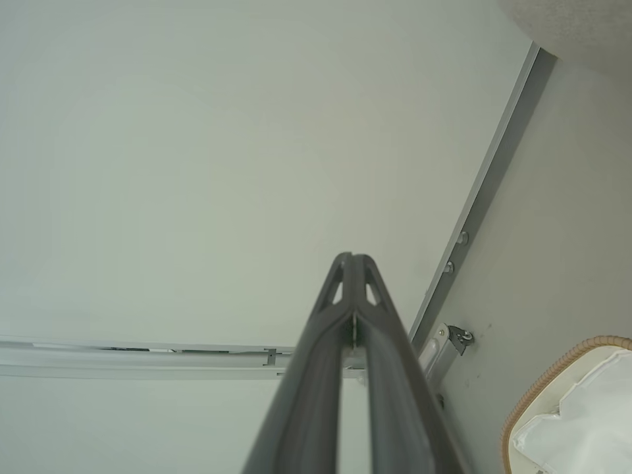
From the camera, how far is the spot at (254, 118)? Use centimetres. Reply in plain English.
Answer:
59.5 cm or so.
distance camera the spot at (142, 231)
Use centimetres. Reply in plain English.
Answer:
Roughly 69.5 cm from the viewpoint.
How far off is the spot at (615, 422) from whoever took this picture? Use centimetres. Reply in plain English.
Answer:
The camera is 36.4 cm from the spot at (615, 422).
